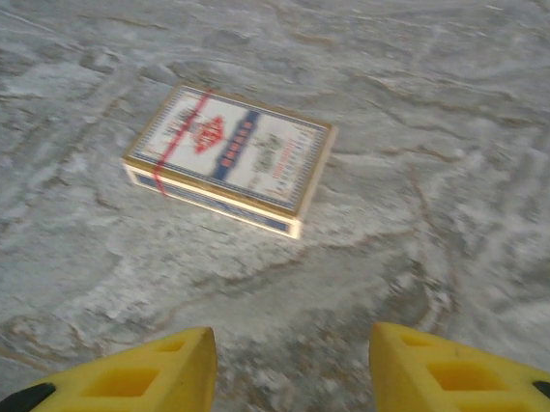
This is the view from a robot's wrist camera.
depth order the small card box at pixel (230, 157) vs point (121, 14) - farther:
Point (121, 14).
depth order point (255, 297) vs point (510, 162) - farther:
Point (510, 162).
depth order point (46, 352) vs point (187, 117) - farther:
Point (187, 117).
